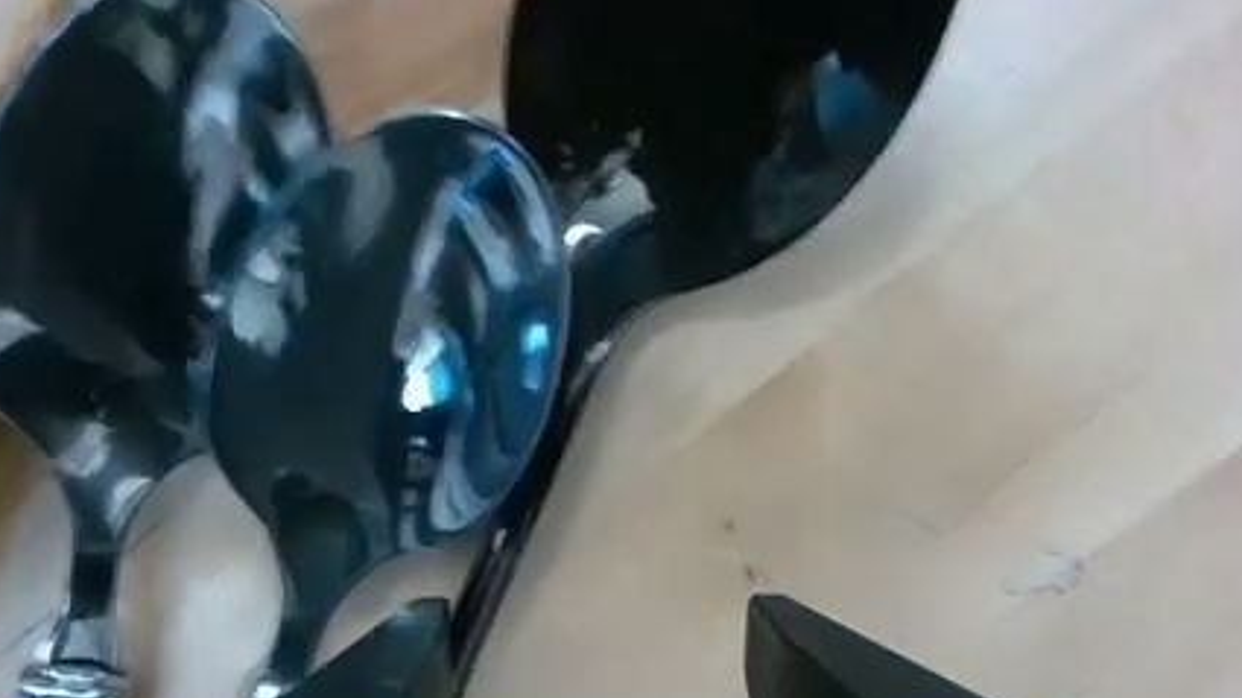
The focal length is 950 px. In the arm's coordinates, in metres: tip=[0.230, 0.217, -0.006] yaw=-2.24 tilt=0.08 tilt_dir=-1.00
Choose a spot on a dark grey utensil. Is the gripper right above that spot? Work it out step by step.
Dark grey utensil: at (711, 77)
Spot straight below the gripper: (604, 628)
Offset right in the image ≈ 0.008 m
Offset up in the image ≈ 0.060 m
Image right, in the arm's axes = (cos(yaw), sin(yaw)) = (cos(-2.24), sin(-2.24)) = (-0.620, -0.784)
Image up, in the arm's axes = (-sin(yaw), cos(yaw)) = (0.784, -0.620)
Move = offset right * image right + offset up * image up = 0.008 * (-0.620, -0.784) + 0.060 * (0.784, -0.620) = (0.042, -0.043) m
New position = tip + move = (0.230, 0.217) + (0.042, -0.043) = (0.272, 0.174) m
Length of the move = sqrt(0.042^2 + (-0.043)^2) = 0.060 m
Lined up (within 0.02 m)? 0.060 >= 0.02, so no
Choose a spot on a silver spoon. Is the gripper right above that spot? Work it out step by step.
Silver spoon: at (387, 357)
Spot straight below the gripper: (604, 628)
Offset right in the image ≈ -0.023 m
Offset up in the image ≈ 0.035 m
Image right, in the arm's axes = (cos(yaw), sin(yaw)) = (cos(-2.24), sin(-2.24)) = (-0.620, -0.784)
Image up, in the arm's axes = (-sin(yaw), cos(yaw)) = (0.784, -0.620)
Move = offset right * image right + offset up * image up = -0.023 * (-0.620, -0.784) + 0.035 * (0.784, -0.620) = (0.042, -0.004) m
New position = tip + move = (0.230, 0.217) + (0.042, -0.004) = (0.272, 0.213) m
Length of the move = sqrt(0.042^2 + (-0.004)^2) = 0.042 m
Lined up (within 0.02 m)? 0.042 >= 0.02, so no
